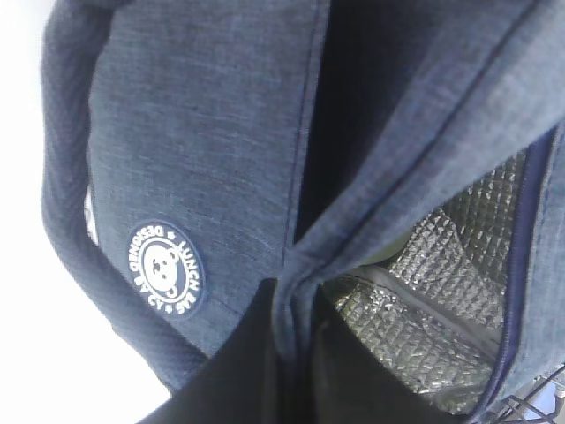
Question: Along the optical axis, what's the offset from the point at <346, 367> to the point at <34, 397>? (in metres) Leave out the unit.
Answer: 0.140

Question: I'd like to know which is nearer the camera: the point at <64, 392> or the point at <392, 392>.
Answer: point at <392, 392>

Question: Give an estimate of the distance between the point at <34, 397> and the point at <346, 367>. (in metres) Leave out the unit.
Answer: 0.205

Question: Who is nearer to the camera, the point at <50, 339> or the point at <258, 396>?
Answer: point at <258, 396>

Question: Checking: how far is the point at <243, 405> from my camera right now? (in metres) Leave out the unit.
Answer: 0.064

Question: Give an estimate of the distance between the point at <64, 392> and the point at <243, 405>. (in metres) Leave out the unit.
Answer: 0.205

